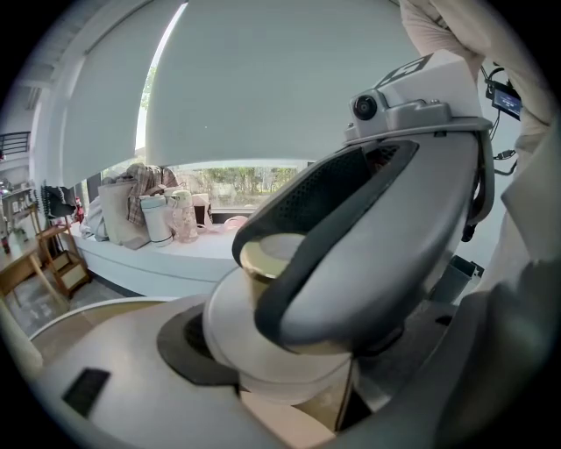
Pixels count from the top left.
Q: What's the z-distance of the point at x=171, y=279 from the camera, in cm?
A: about 38.6 cm
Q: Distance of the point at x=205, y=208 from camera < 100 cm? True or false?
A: true
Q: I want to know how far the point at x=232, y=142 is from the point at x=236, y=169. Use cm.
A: about 27.0 cm
